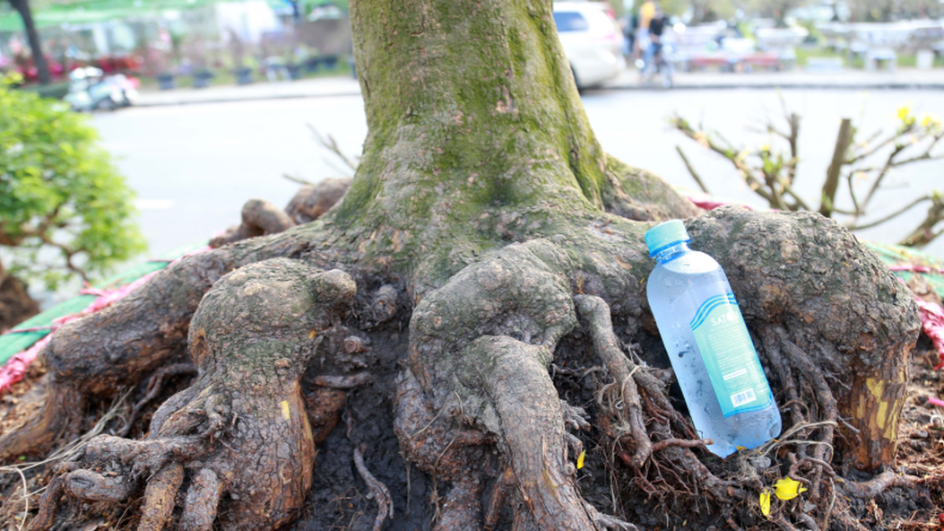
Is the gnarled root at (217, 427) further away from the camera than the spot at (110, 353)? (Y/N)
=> N
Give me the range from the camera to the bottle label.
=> 64.7 cm
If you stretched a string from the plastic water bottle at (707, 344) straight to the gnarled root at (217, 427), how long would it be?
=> 40.2 cm
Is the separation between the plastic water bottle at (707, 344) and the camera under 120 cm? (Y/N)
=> Y
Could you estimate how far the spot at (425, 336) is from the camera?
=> 66.3 cm
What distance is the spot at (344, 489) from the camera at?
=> 70.7 cm
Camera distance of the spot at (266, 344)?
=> 68.2 cm
